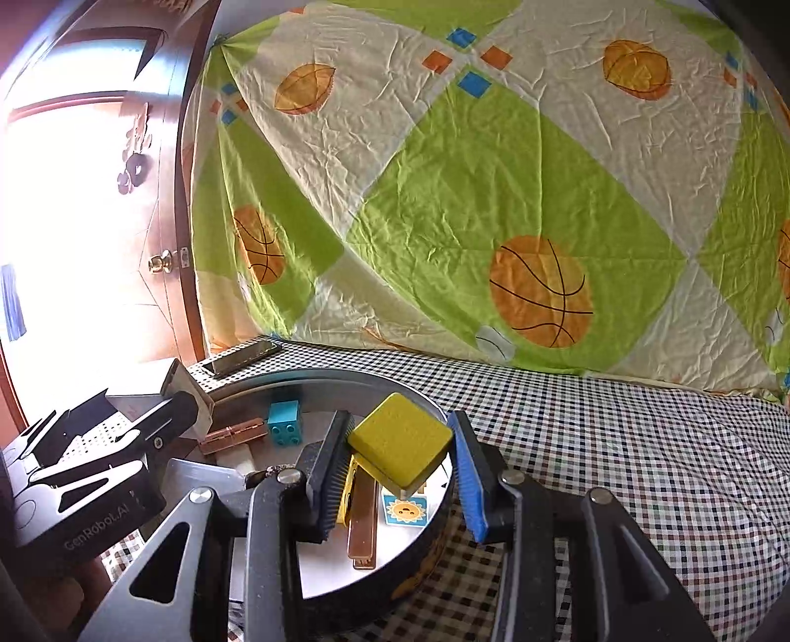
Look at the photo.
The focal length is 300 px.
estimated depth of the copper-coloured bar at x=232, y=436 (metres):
0.249
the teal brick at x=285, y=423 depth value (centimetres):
28.3
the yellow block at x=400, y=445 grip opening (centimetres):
3.2
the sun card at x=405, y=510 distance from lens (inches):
7.5
